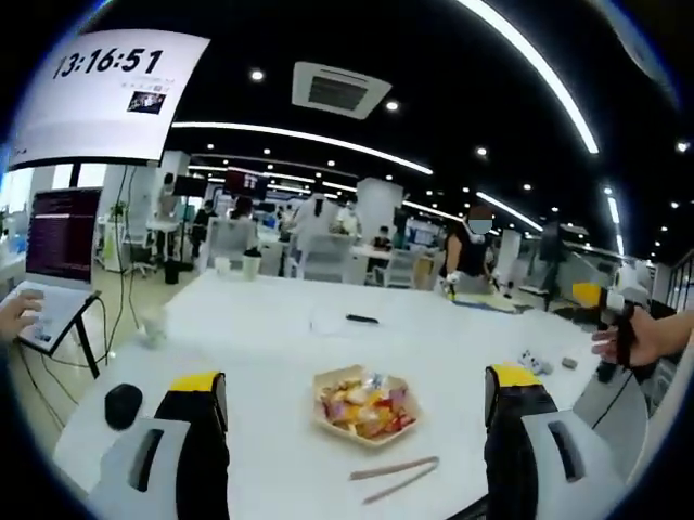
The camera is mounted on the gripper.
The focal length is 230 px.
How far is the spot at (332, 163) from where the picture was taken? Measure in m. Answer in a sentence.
The distance from the camera to the spot at (332, 163) is 5.45 metres.
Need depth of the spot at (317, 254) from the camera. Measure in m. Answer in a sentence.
The spot at (317, 254) appears at a camera distance of 2.06 metres.
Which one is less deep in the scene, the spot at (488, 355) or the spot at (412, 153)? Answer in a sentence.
Of the spot at (488, 355) and the spot at (412, 153), the shallower in depth is the spot at (488, 355).
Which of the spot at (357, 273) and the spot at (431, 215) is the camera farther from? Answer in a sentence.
In this photo, of the spot at (357, 273) and the spot at (431, 215), the more distant one is the spot at (431, 215).
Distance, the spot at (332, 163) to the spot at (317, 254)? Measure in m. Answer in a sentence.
The Euclidean distance from the spot at (332, 163) to the spot at (317, 254) measures 4.22 metres.
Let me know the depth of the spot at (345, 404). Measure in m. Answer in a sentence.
The z-distance from the camera to the spot at (345, 404) is 0.36 metres.
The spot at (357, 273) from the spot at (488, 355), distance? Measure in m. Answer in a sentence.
The Euclidean distance from the spot at (357, 273) to the spot at (488, 355) measures 2.57 metres.
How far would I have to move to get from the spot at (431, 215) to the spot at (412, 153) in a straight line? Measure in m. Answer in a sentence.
Going straight from the spot at (431, 215) to the spot at (412, 153) covers 1.93 metres.
